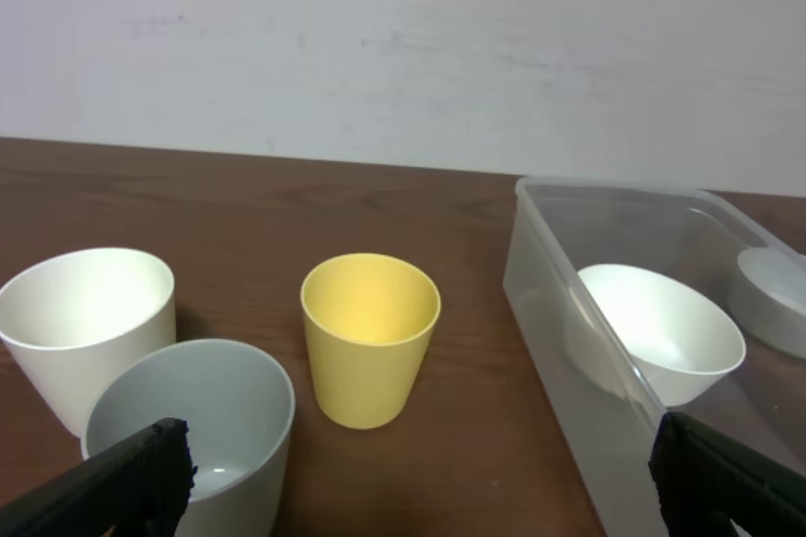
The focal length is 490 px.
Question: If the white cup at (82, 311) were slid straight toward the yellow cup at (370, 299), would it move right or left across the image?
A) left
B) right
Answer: B

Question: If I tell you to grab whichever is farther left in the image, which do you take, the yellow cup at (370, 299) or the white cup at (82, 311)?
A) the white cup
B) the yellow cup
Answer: A

